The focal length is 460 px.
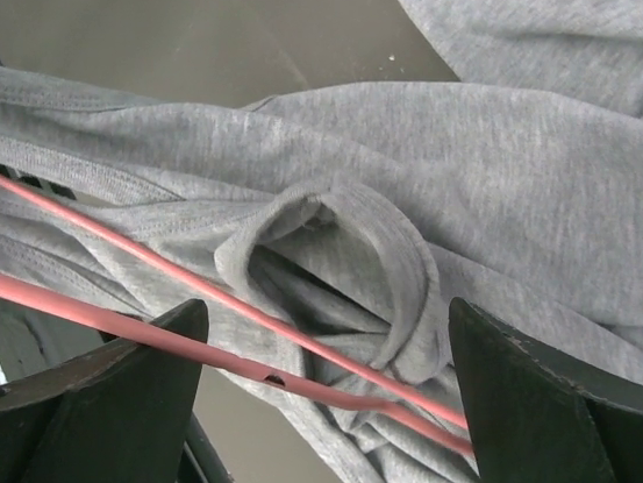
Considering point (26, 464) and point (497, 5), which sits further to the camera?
point (497, 5)

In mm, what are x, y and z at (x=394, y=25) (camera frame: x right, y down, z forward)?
(35, -103, 217)

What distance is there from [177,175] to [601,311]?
17.4 centimetres

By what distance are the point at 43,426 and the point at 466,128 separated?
17.2 cm

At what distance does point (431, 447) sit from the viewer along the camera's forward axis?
197 mm

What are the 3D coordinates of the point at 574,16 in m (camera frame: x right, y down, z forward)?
(0.088, -0.078, 0.154)

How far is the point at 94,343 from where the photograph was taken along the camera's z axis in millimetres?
326

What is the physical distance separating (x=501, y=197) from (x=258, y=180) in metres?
0.10

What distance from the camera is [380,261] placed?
6.86 inches

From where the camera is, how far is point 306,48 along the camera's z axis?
240 mm

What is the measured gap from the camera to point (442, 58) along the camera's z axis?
206mm

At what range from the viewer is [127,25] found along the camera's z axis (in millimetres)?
302

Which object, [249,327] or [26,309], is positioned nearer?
[249,327]

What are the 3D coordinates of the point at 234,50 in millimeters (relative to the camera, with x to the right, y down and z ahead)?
(-50, -109, 262)

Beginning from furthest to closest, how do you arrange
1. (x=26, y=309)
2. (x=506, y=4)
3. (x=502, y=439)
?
(x=26, y=309) → (x=506, y=4) → (x=502, y=439)

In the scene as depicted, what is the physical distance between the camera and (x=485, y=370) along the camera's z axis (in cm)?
11.3

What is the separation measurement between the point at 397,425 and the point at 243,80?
0.20 meters

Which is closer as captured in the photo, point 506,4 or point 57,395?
point 57,395

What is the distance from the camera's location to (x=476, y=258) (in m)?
0.18

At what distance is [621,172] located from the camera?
14.0cm

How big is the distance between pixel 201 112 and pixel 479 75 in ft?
0.40

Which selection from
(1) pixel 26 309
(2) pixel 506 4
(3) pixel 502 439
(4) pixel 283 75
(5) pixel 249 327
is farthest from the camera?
(1) pixel 26 309
